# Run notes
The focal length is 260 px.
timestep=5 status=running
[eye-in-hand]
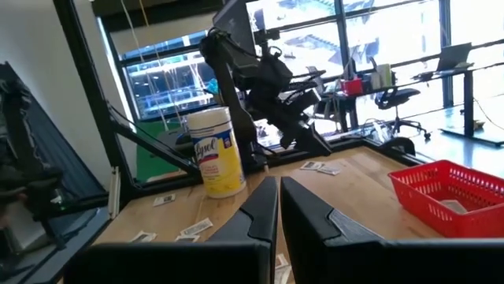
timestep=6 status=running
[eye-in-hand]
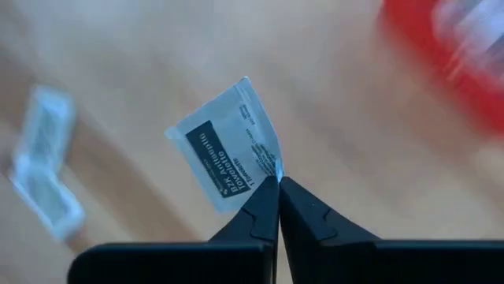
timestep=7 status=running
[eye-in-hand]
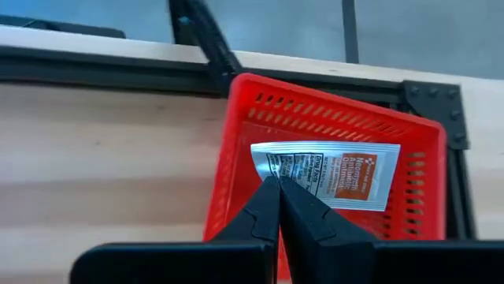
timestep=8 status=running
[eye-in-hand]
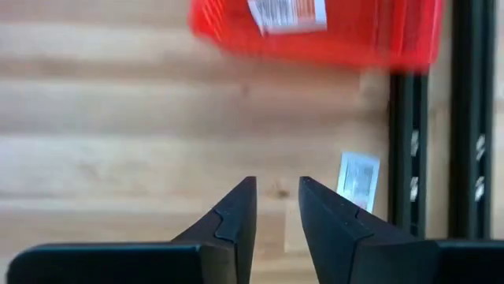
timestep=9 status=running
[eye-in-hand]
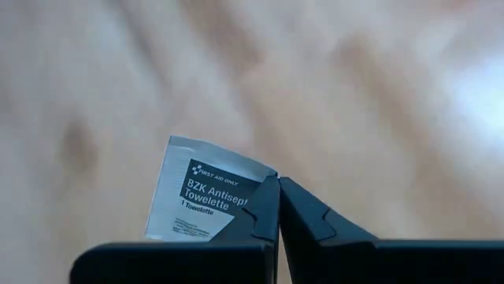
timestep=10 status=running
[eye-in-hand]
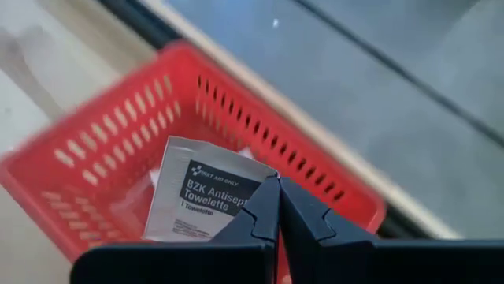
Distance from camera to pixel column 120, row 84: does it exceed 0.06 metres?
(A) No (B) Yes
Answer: B
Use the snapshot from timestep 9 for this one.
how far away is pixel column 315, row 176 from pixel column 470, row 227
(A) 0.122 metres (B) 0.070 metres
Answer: A
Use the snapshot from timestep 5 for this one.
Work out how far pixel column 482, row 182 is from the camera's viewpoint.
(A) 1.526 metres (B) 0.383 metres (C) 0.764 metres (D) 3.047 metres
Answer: B
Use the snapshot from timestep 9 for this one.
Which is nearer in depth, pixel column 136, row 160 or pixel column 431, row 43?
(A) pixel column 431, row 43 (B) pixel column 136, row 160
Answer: B
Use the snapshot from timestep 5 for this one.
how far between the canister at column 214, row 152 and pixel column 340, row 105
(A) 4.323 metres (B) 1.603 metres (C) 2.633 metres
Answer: C
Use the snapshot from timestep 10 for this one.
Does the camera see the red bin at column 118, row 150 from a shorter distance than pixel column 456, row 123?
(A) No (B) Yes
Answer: B
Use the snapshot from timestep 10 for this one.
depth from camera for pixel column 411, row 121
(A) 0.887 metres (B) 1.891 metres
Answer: A
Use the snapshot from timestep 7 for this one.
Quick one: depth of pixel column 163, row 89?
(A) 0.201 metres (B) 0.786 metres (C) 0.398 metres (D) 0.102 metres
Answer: A
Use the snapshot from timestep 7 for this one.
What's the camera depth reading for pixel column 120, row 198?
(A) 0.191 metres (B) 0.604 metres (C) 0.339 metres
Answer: A
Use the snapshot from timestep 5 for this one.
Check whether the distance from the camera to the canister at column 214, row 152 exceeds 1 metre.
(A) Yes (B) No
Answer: B
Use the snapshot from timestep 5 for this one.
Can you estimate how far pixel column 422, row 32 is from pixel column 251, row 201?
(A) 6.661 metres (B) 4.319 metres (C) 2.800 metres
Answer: B
